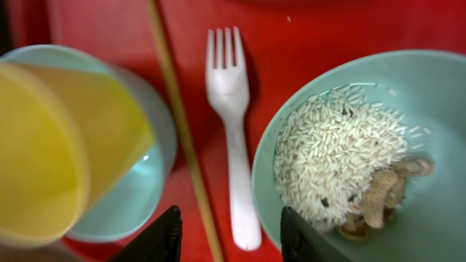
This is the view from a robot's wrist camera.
Input: how should the end effector move to reach the pale mint bowl at column 423, row 73, relative to itself
A rough figure will do. Say it as you would aloud.
Output: eighty-one millimetres to the right, fifty-two millimetres up, twenty-eight millimetres forward
